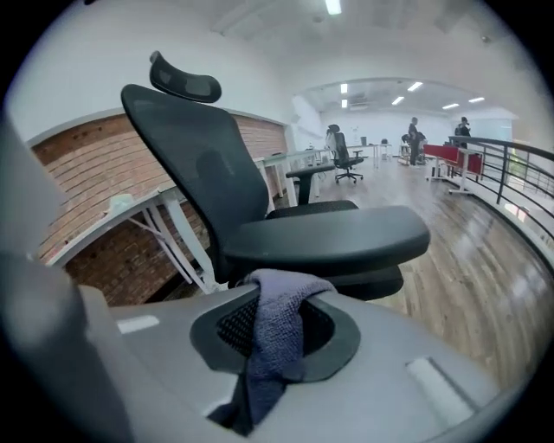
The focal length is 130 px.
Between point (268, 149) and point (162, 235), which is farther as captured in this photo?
point (268, 149)

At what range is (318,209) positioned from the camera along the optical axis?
0.583 metres

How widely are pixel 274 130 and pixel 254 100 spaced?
811mm

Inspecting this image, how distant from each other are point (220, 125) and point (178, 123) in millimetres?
205

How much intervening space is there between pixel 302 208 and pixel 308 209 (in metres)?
0.040

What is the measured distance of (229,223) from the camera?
1.101ft

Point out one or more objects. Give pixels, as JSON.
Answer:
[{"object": "cloth", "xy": [279, 323]}]

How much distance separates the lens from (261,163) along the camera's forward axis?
0.989 meters

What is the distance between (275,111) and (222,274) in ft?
8.952

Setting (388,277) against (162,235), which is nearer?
(388,277)

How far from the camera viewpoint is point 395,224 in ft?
0.346

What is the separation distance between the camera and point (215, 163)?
341 millimetres

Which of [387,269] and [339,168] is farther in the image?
[339,168]

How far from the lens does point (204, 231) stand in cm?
116.3

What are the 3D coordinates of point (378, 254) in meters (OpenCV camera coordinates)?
(0.082, 0.027, 0.091)

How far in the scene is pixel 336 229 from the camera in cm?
12.7

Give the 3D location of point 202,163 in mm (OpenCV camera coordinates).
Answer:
(-197, -150, 294)

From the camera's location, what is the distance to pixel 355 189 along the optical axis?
2039 mm
